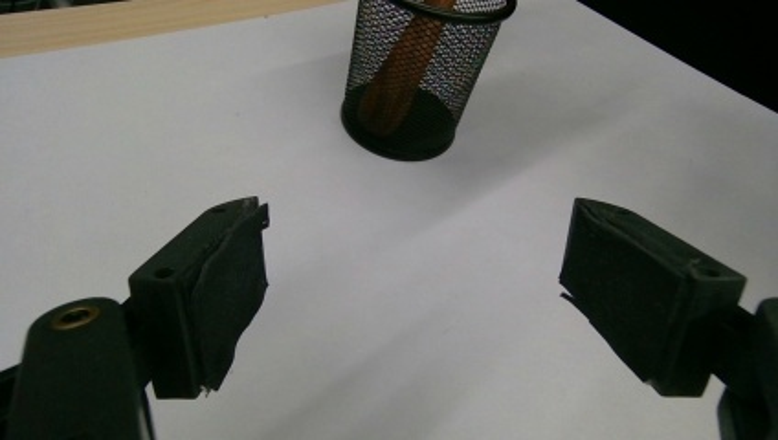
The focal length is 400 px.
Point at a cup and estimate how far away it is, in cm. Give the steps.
Position in the image: (417, 83)
Endpoints: (350, 63), (474, 83)
Apparent size = sqrt((474 - 350)**2 + (83 - 63)**2) = 126 px
Real size ~ 7.5 cm
Distance = focal length * real size / apparent size = 400 * 7.5 / 126 = 23.8 cm
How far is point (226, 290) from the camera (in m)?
0.079
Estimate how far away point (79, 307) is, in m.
0.066
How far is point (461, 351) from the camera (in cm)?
19.1
